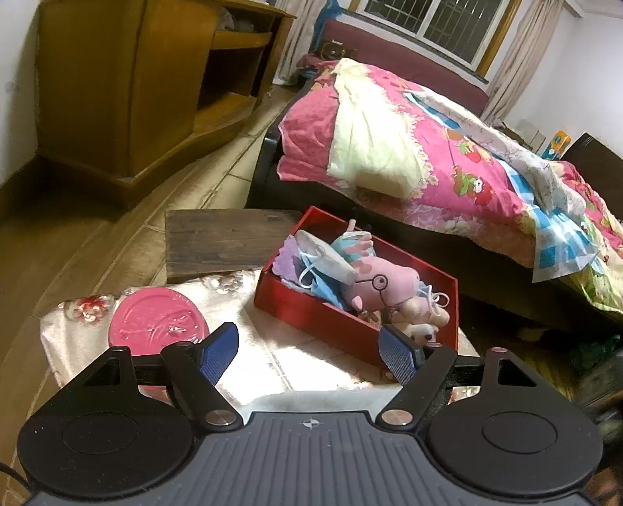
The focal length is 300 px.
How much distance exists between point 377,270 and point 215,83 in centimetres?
143.2

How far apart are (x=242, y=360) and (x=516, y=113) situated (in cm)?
348.4

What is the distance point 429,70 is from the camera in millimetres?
2199

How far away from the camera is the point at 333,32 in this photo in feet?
6.881

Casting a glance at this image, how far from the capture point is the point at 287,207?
1.969 feet

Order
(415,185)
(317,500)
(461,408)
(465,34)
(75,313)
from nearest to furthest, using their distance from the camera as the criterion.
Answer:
(317,500) → (461,408) → (75,313) → (415,185) → (465,34)

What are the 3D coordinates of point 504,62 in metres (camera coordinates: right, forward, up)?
(1.931, 2.061, 1.939)

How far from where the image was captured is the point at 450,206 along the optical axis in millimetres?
544

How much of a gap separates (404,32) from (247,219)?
283.1 cm

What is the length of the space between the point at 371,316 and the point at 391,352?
27.9cm

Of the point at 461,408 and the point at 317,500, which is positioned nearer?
the point at 317,500

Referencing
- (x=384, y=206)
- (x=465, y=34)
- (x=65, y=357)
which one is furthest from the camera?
(x=465, y=34)

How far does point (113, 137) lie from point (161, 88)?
0.572ft

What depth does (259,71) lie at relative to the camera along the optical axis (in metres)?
1.323

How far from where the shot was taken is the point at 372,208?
1.897 ft

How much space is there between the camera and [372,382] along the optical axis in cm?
36.4

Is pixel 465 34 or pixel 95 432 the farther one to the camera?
pixel 465 34

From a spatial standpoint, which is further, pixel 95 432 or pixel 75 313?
pixel 75 313

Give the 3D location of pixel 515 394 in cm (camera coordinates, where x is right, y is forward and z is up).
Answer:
(5.4, 5.9, -3.7)

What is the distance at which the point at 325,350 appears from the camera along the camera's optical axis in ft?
1.247

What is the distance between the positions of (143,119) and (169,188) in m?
0.310

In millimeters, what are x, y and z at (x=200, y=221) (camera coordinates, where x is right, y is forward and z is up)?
(-190, 487, 55)

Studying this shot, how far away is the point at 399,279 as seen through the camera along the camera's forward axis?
0.366 m
